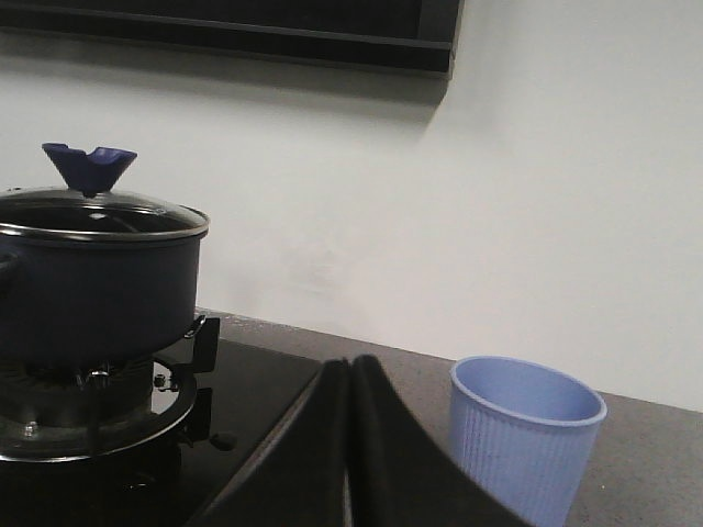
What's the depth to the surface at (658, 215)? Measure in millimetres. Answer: 555 millimetres
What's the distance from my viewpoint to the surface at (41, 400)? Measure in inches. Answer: 14.2 inches
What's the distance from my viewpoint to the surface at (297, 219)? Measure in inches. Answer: 25.3 inches
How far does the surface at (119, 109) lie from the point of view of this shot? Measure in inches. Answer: 26.4 inches
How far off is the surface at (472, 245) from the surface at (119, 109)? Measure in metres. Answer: 0.461 metres
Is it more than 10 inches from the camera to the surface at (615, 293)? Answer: Yes
